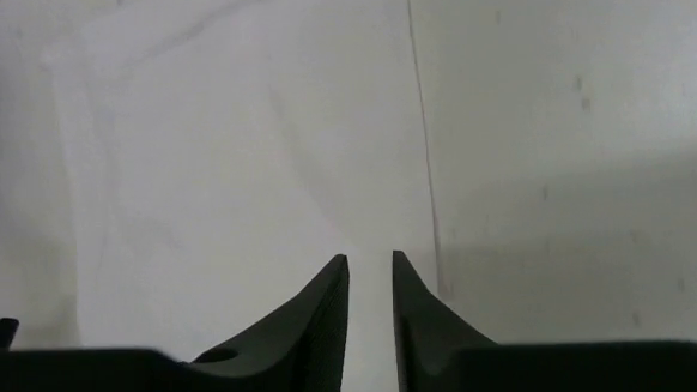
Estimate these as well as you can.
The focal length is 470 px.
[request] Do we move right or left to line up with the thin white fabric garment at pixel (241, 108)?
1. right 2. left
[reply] 2.
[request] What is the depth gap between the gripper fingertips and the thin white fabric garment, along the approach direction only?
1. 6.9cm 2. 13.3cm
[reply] 2.
